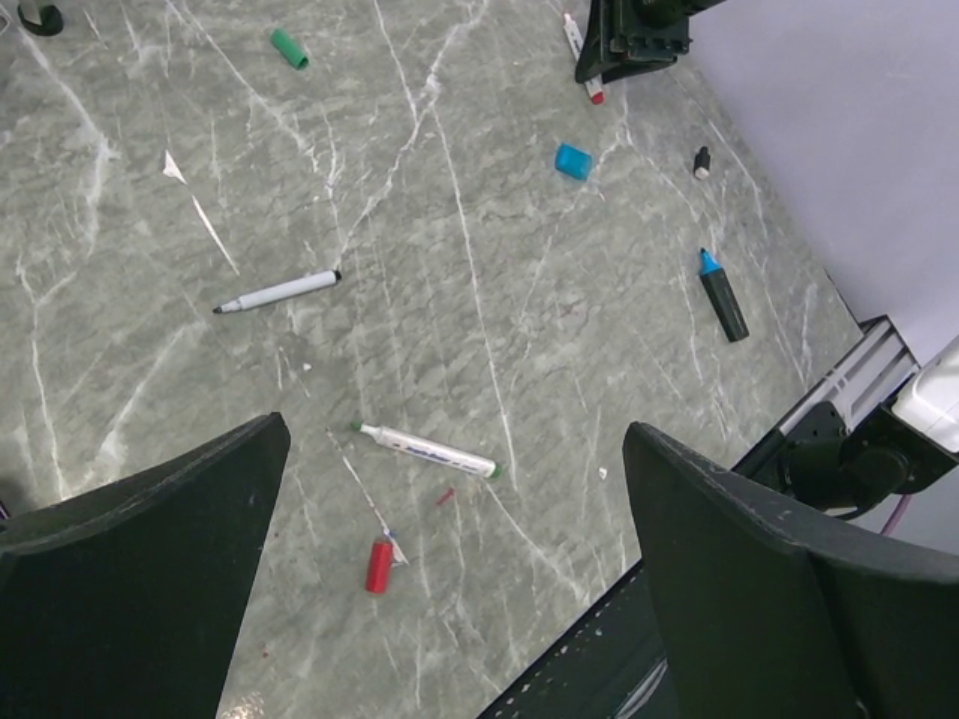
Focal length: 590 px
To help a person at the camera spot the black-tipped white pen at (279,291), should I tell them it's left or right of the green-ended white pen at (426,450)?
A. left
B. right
A
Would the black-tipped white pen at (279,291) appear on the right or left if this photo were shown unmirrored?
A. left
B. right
A
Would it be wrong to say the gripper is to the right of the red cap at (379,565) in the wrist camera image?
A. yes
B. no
B
